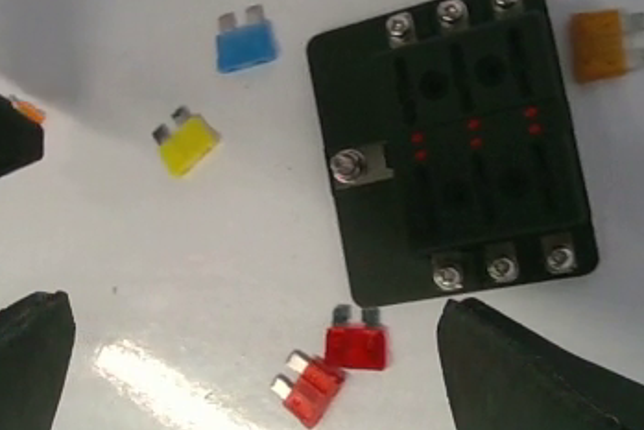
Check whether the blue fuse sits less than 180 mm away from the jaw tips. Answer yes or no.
yes

